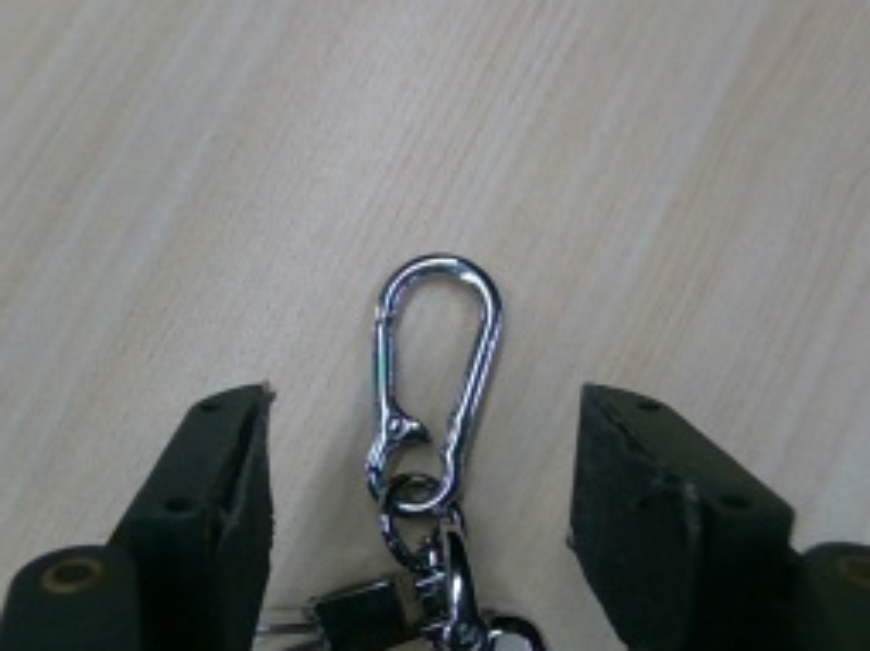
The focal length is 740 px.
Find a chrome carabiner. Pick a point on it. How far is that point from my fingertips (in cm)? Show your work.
Where the fingertips would meet: at (428, 438), depth ≈ 11.4 cm
Chrome carabiner: at (404, 431), depth ≈ 12.7 cm
Ahead = object depth − fingertip depth = 12.7 − 11.4 = 1.3 cm
Right of the fingertips ≈ -0.3 cm
Down from the fingertips ≈ 0.0 cm
Distance = √(ahead² + right² + down²) = √(1.3² + (-0.3)² + 0.0²) = 1.3 cm
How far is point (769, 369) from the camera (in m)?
0.128
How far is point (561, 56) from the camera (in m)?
0.138
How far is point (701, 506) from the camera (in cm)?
7.1
